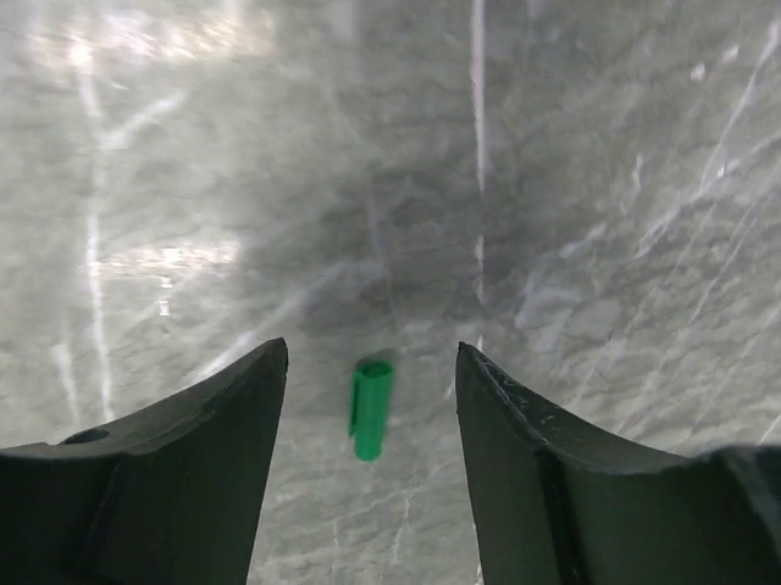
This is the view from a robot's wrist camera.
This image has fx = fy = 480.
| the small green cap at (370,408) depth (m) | 0.18 |
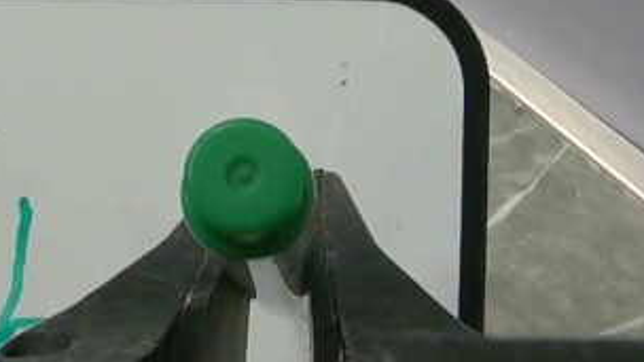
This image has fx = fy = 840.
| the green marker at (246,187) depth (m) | 0.09 |
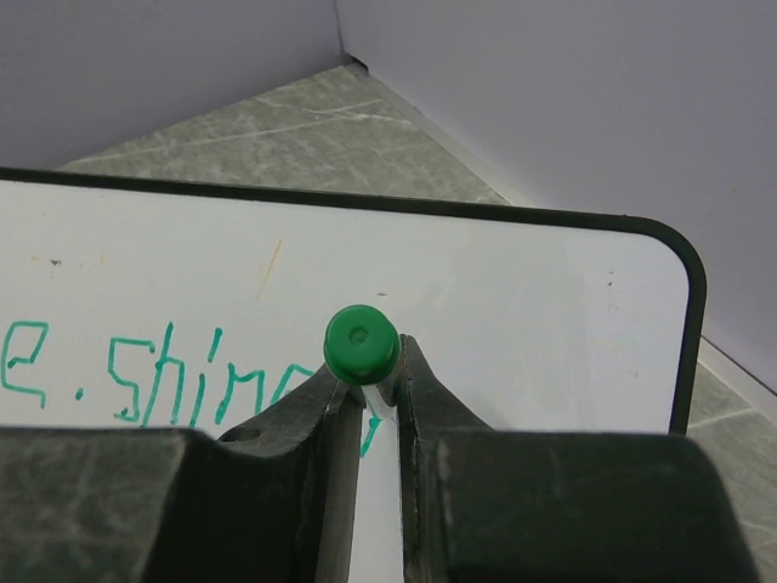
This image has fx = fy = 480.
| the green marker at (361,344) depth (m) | 0.09 |
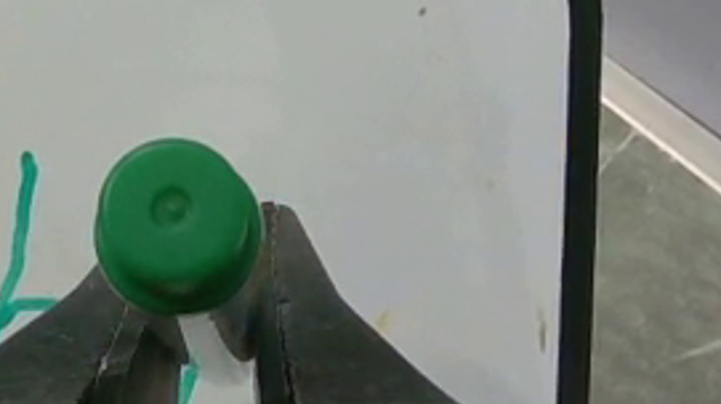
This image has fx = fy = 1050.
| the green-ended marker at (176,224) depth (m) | 0.10 |
